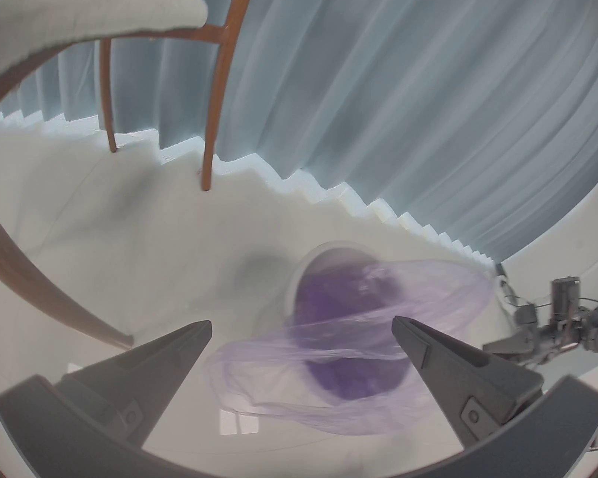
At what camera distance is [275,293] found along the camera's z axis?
453mm

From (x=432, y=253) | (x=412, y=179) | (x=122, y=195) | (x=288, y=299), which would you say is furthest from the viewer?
(x=432, y=253)

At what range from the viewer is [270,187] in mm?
623

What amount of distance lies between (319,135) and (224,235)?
0.413 meters

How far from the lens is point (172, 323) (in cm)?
31.8

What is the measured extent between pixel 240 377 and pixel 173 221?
37.9 centimetres

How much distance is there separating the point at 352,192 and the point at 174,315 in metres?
0.763

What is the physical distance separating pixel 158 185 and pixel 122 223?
0.477 ft

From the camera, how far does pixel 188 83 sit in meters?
0.348

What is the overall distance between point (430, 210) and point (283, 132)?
79.0cm

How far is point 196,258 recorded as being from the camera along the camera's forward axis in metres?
0.406

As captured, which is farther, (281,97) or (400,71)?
(281,97)

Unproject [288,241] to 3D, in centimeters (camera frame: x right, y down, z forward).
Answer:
(-2.9, 0.8, 54.4)

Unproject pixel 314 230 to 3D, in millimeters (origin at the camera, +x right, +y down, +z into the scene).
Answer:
(48, -25, 609)

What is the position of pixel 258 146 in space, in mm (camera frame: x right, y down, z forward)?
(-138, -316, 612)

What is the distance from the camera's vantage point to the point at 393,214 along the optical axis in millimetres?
892

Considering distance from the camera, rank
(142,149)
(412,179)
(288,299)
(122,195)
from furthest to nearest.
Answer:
(412,179), (142,149), (122,195), (288,299)

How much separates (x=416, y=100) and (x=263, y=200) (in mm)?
576

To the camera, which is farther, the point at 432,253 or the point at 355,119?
the point at 432,253

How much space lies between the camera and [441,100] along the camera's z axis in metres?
0.406

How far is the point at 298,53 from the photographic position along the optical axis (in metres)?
0.365

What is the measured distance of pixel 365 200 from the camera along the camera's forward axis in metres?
0.757

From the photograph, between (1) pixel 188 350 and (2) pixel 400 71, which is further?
(2) pixel 400 71
